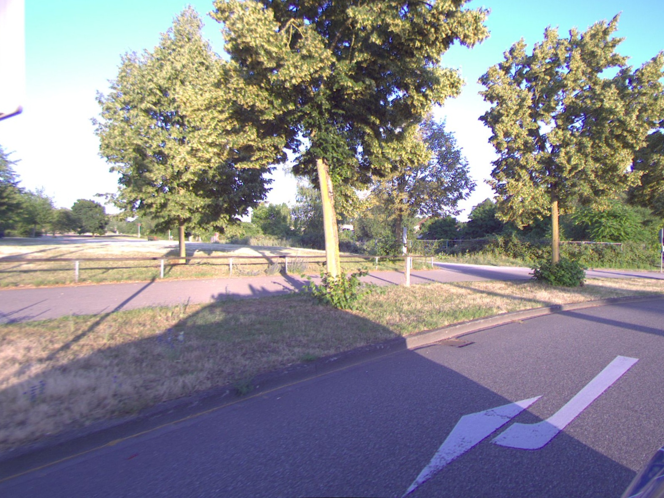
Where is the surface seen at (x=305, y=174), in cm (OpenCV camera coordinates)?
(-73, -197, 1135)

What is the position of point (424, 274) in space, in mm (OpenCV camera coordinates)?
(3813, 1006, 16935)

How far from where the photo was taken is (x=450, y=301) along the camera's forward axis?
33.1ft

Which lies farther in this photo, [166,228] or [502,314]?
[166,228]

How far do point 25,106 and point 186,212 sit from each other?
34.3 ft

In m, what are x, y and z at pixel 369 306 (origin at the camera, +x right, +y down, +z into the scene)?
(0.79, 1.17, 8.78)

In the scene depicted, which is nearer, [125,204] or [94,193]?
[94,193]

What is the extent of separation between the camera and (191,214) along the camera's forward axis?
578 inches

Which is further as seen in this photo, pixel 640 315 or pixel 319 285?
pixel 640 315

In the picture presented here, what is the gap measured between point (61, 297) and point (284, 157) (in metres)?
5.93

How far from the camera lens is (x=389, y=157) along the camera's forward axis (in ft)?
33.1

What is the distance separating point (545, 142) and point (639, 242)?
74.3 ft

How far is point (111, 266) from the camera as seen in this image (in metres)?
14.2

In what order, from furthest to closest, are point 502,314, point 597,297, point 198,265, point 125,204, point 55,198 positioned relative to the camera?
point 55,198 > point 198,265 > point 125,204 > point 597,297 > point 502,314

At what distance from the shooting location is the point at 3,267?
42.1ft

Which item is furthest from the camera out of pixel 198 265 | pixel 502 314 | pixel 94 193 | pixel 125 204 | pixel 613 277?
pixel 613 277

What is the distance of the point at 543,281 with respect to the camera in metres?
14.9

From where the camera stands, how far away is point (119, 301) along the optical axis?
28.6ft

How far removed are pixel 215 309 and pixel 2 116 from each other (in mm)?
5207

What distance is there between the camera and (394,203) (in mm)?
21043

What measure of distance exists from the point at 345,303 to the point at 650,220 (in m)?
37.5

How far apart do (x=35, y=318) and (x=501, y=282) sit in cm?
1351

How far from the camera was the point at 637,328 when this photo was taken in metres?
7.52
